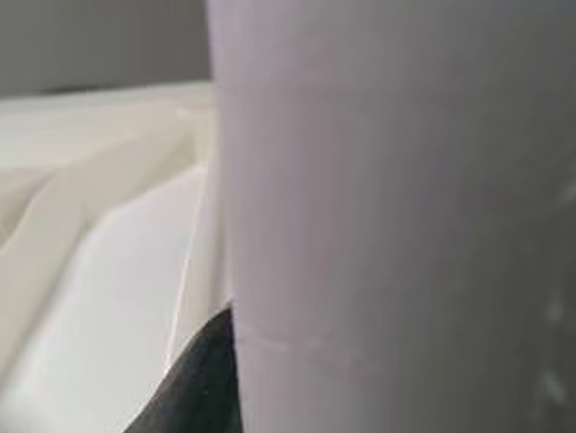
Is point (121, 224) further away from the camera than point (313, 44)? Answer in JSON. -> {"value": true}
What distance is point (399, 21) from the camera at, in mm? Answer in JSON. -> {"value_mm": 43}
Estimate how far from the lens point (491, 376) is. Measure in mm. Answer in JSON. -> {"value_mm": 49}
distance point (500, 269) and point (561, 348)
Measure in mm. Answer in JSON. -> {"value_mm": 7}
So how far away from us is point (500, 269) in this picture, in mm? Answer in JSON. -> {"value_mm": 46}
Please give distance of point (329, 189) from point (399, 21). Measure in mm. Answer in JSON. -> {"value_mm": 12}
